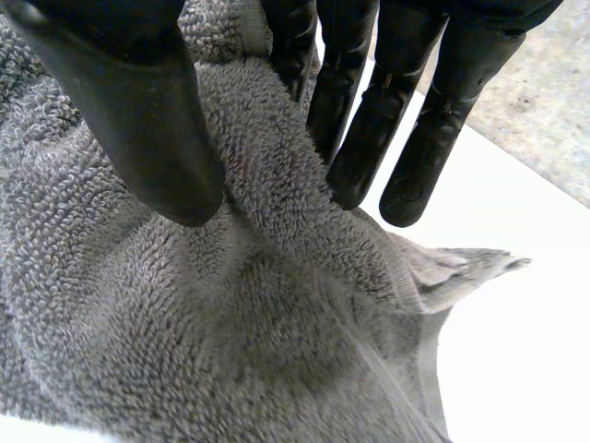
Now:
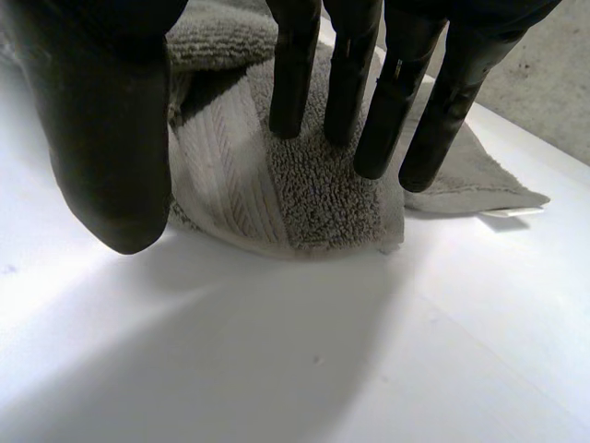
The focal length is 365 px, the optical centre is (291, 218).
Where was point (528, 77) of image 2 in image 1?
[527, 111]
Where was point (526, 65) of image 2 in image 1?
[526, 100]
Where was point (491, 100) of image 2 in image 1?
[490, 129]
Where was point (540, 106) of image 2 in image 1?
[537, 141]
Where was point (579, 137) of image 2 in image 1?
[572, 174]
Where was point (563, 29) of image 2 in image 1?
[563, 68]
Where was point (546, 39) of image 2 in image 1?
[546, 76]
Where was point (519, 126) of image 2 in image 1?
[515, 158]
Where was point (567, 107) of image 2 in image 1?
[562, 144]
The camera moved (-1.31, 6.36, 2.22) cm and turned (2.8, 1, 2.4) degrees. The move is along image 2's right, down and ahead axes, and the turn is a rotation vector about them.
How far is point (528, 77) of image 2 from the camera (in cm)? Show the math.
Match in image 1: (527, 111)
Lens distortion: small
Corrected for the turn = (527, 111) rotated by (-2.8, -1, -2.4) degrees = (511, 122)
Shift in y = 122 - 77 = 45 px
Pixels from centre = 122 - 218 = -96 px
Depth = (focal length * move down - pixels from centre * move ahead) / shift = (365 * 6.36 - (-96) * 2.22) / 45 = (2321.4 - (-213.12)) / 45 = 2534.52 / 45 = 56.3 cm
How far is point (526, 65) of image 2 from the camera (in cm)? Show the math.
Match in image 1: (526, 100)
Lens distortion: small
Corrected for the turn = (526, 100) rotated by (-2.8, -1, -2.4) degrees = (509, 111)
Shift in y = 111 - 65 = 46 px
Pixels from centre = 111 - 218 = -107 px
Depth = (focal length * move down - pixels from centre * move ahead) / shift = (365 * 6.36 - (-107) * 2.22) / 46 = (2321.4 - (-237.54)) / 46 = 2558.94 / 46 = 55.6 cm
